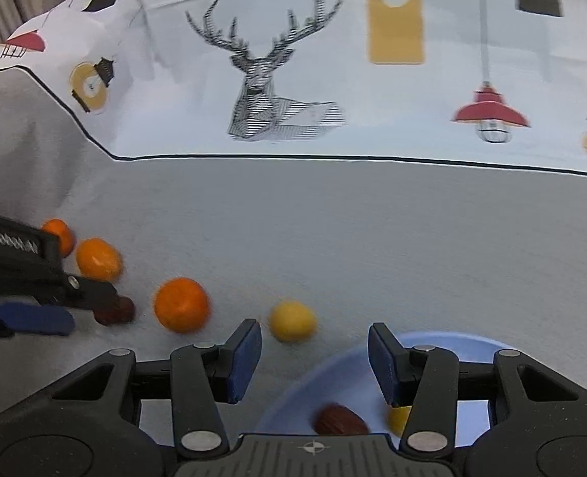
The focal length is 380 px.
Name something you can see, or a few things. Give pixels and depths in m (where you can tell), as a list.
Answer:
- blue plate (447, 343)
- yellow fruit (398, 417)
- date (338, 420): 0.188 m
- white printed band (370, 65)
- orange (181, 305): 0.243 m

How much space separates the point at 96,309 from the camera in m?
0.199

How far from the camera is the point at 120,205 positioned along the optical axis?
0.361 meters

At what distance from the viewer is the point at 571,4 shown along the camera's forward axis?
28.8cm

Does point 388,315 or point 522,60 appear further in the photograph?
point 522,60

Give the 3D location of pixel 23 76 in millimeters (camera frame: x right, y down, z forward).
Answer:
(-282, -166, 301)

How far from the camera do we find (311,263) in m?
0.281

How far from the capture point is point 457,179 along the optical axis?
1.023 feet

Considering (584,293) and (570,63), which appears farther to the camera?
(570,63)

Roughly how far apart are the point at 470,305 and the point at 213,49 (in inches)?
16.10

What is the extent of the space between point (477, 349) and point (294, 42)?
0.371 m

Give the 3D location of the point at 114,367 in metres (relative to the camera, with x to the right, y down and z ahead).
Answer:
(-0.044, 0.031, 0.083)

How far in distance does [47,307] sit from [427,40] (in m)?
0.423

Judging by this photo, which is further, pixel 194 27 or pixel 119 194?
pixel 194 27

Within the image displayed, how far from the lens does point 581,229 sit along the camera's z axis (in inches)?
10.00

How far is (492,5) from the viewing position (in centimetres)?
32.3

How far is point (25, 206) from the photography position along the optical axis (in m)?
0.322

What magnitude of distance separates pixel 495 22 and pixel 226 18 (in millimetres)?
316
